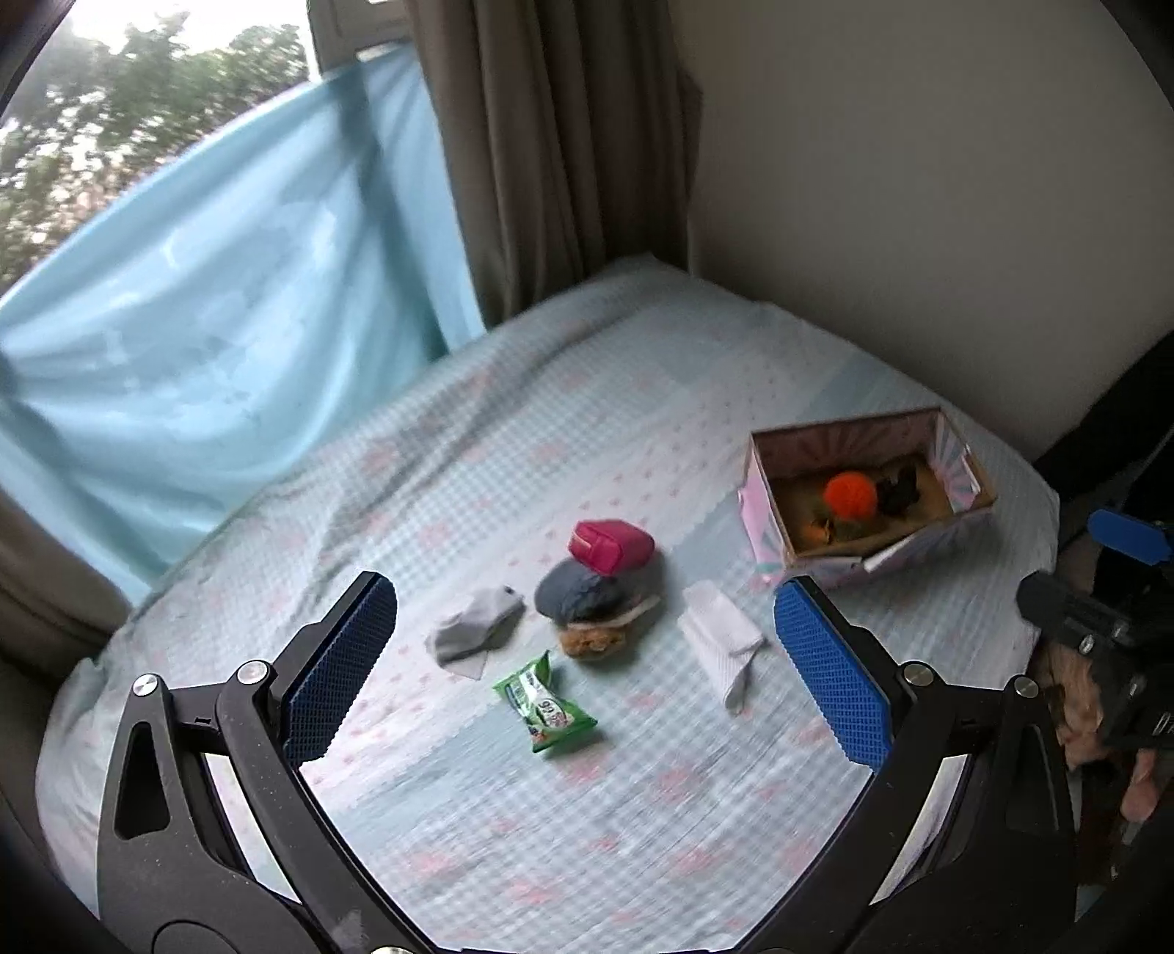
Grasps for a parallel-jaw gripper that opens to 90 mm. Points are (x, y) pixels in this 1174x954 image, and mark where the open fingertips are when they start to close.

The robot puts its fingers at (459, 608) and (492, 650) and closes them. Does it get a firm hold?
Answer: Yes

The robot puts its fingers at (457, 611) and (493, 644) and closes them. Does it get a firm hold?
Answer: Yes

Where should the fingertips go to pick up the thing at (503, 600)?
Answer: [[457, 610], [492, 647]]

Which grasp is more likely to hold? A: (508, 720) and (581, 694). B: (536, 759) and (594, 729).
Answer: A

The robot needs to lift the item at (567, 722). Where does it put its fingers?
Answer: [[512, 721], [566, 690]]

